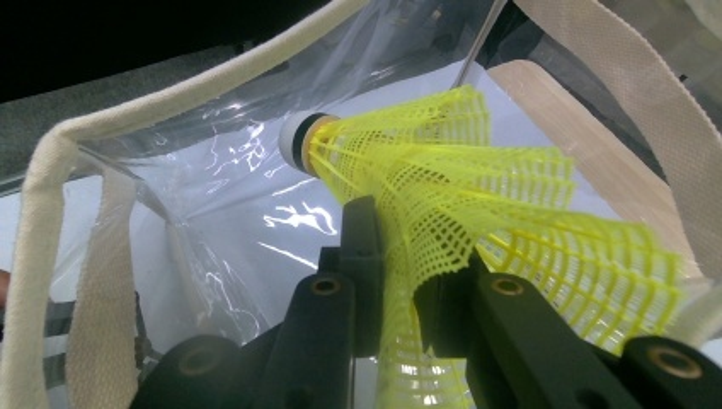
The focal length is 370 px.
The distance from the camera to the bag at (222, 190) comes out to 31 centimetres.
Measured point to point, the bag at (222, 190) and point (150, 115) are 23 centimetres apart.
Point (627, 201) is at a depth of 36 centimetres.
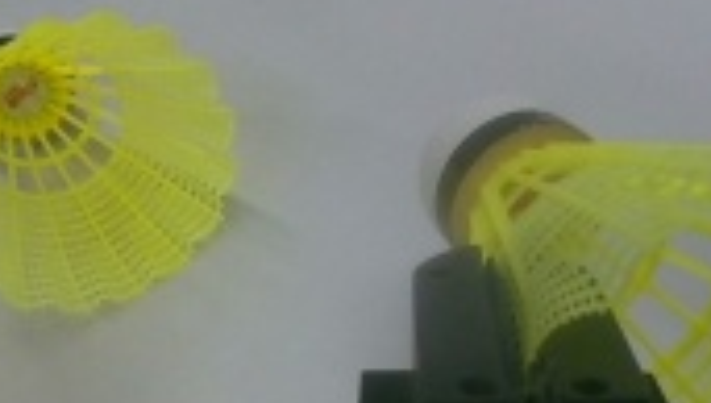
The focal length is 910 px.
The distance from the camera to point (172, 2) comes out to 27 centimetres.
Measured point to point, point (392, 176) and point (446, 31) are 5 centimetres apart.
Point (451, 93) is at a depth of 23 centimetres.
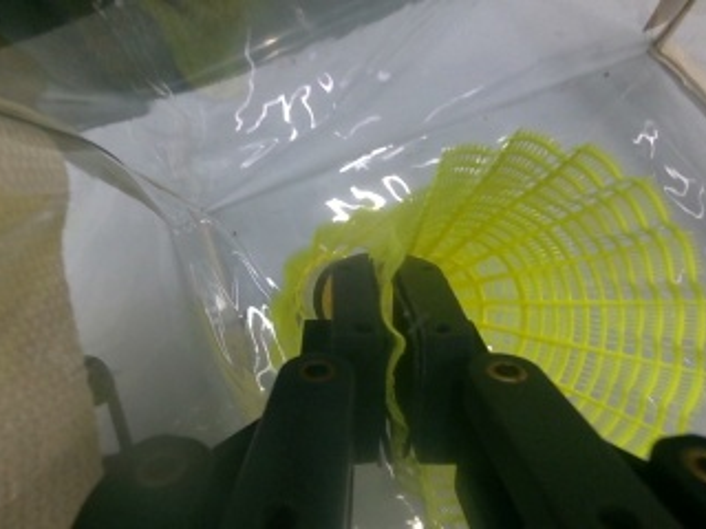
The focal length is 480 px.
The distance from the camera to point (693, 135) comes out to 22 centimetres.
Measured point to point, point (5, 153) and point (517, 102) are 22 centimetres apart.
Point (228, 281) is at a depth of 21 centimetres.
